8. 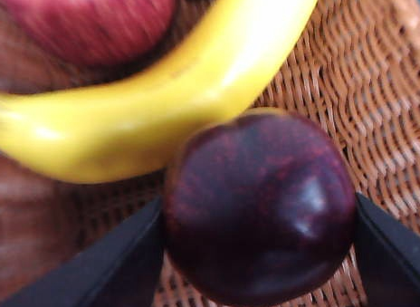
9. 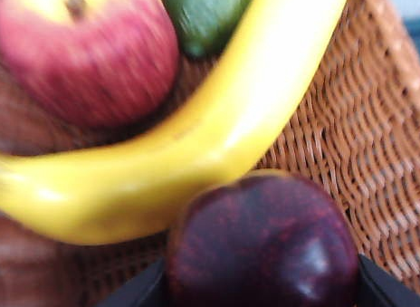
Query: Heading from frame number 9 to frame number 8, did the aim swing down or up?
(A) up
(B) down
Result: (B)
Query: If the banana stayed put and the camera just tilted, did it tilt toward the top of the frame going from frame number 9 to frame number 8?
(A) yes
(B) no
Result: (B)
